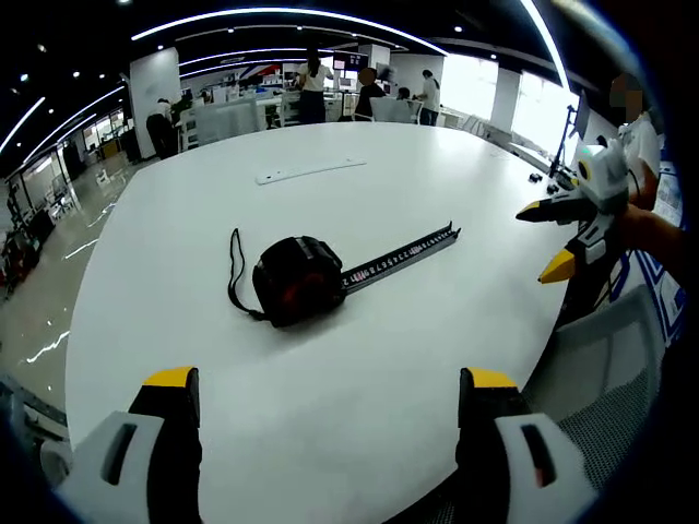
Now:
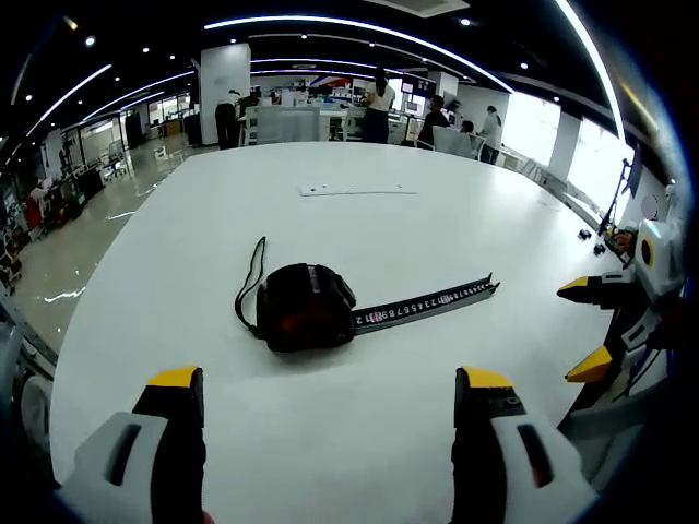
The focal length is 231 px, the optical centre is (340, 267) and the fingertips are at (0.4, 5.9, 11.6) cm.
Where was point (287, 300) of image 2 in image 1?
[286, 272]
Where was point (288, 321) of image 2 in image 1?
[290, 292]
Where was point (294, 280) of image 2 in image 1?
[287, 252]
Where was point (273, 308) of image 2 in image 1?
[274, 283]
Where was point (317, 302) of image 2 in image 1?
[313, 268]
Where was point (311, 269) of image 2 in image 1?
[299, 240]
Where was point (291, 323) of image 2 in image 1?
[292, 294]
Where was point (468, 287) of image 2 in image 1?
[433, 236]
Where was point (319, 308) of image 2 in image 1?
[315, 273]
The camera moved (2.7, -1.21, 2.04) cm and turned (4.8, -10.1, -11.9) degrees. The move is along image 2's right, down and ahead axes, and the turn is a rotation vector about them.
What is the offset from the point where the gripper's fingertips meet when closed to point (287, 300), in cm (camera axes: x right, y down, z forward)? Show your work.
Match in image 1: (286, 272)
Lens distortion: small
With the camera's turn undone = (286, 272) rotated by (-4.8, 10.1, 11.9) degrees = (325, 284)
Disparity in x = 325 − 287 = 38 px
Pixels from centre = 325 − 340 = -15 px
Depth = (focal length × move right − pixels from centre × move ahead) / disparity = (231 × 2.7 − (-15) × 2.04) / 38 = (623.7 − (-30.6)) / 38 = 654.3 / 38 = 17.2 cm
Right of the camera = (x − centre x) × depth / focal length = (287 − 340) × 17.2 / 231 = -3.9 cm
Down from the camera = (y − centre y) × depth / focal length = (300 − 267) × 17.2 / 231 = 2.5 cm
From the fingertips = (right, down, depth) − fingertips = (-3.9, 2.5, 17.2) − (0.4, 5.9, 11.6) = (-4.3, -3.4, 5.6) cm
Between the fingers? no
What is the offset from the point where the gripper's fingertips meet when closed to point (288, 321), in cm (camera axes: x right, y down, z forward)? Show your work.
Match in image 1: (290, 292)
Lens distortion: small
With the camera's turn undone = (290, 292) rotated by (-4.8, 10.1, 11.9) degrees = (325, 304)
Disparity in x = 325 − 288 = 37 px
Pixels from centre = 325 − 340 = -15 px
Depth = (focal length × move right − pixels from centre × move ahead) / disparity = (231 × 2.7 − (-15) × 2.04) / 37 = (623.7 − (-30.6)) / 37 = 654.3 / 37 = 17.7 cm
Right of the camera ≈ -4.1 cm
Down from the camera ≈ 4.3 cm
From the fingertips = (right, down, depth) − fingertips = (-4.1, 4.3, 17.7) − (0.4, 5.9, 11.6) = (-4.5, -1.6, 6.1) cm
Between the fingers? no
